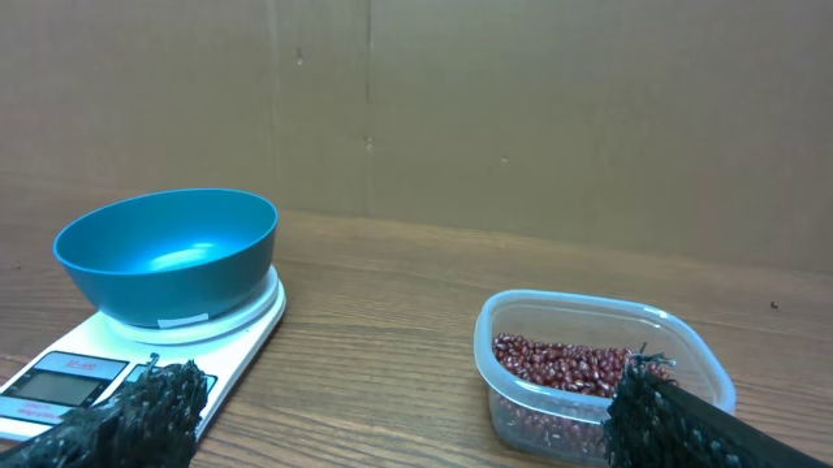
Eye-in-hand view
Could you estimate how far the white scale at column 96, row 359 is from the camera? (in centimetres)
Its depth is about 32.2 cm.
How far apart sideways are the gripper tips and the white scale, and in what direction? (in centimetres)
That's 24.4 cm to the left.
